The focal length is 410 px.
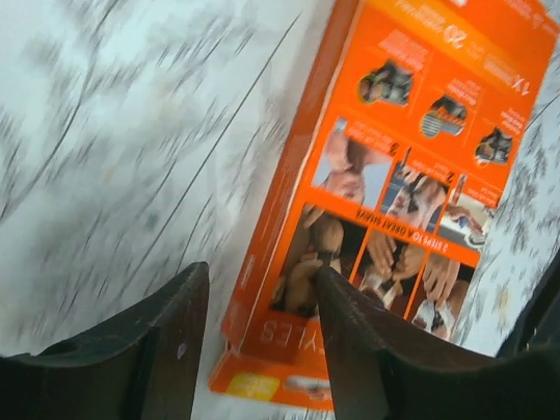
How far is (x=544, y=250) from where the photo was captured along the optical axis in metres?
0.24

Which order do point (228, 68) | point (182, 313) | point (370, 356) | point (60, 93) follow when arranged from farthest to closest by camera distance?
point (228, 68) → point (60, 93) → point (182, 313) → point (370, 356)

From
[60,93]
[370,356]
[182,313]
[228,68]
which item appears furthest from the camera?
[228,68]

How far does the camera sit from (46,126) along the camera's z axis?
0.13m

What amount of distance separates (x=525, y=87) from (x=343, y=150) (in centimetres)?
9.4

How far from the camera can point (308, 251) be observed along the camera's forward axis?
14.9 centimetres

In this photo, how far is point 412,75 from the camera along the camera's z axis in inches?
6.05

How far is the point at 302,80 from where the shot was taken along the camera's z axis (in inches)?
6.47

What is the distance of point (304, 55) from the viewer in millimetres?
164

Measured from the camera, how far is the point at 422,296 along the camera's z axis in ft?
0.56

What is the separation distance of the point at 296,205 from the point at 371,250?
3.7cm

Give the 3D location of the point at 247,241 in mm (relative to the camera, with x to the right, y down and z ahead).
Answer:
(-13, 13, 163)

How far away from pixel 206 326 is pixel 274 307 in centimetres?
3.2

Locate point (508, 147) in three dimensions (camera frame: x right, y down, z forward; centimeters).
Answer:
(9.9, -2.7, 18.0)

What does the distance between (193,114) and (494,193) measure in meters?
0.13

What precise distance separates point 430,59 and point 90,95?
12.2 centimetres

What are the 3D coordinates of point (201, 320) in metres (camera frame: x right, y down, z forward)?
(-0.027, 0.038, 0.138)

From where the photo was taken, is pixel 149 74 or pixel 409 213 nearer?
pixel 149 74

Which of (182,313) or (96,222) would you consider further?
(96,222)

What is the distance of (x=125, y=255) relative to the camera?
14.4cm

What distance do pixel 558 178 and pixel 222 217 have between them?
7.88 inches

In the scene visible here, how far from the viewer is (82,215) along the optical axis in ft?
0.45

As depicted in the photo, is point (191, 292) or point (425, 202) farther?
point (425, 202)
